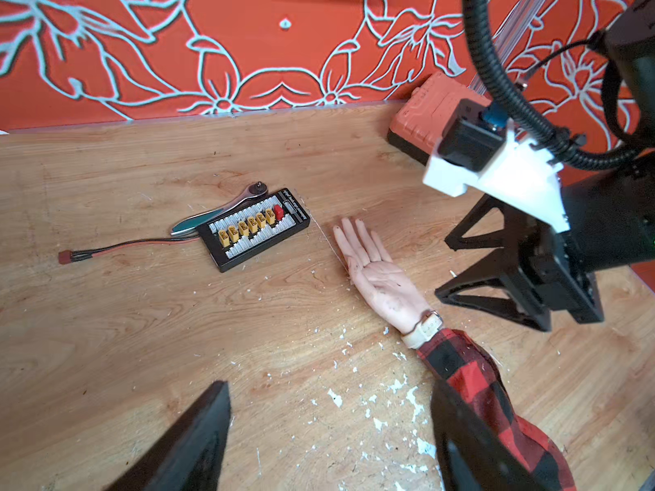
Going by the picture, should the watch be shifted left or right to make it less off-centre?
Left.
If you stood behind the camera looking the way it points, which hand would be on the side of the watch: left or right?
Right.
